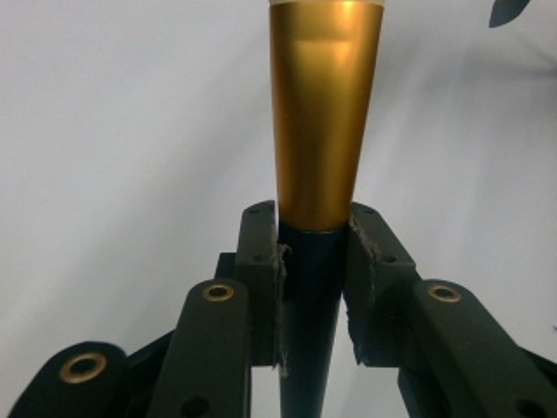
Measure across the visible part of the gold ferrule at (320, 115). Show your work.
Actual span ≈ 2.0 cm
Edge pixels: (274, 115), (366, 115)
Span in the image = 366 - 274 = 92 px
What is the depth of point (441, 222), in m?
0.247
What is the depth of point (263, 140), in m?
0.271
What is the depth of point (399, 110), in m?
0.300
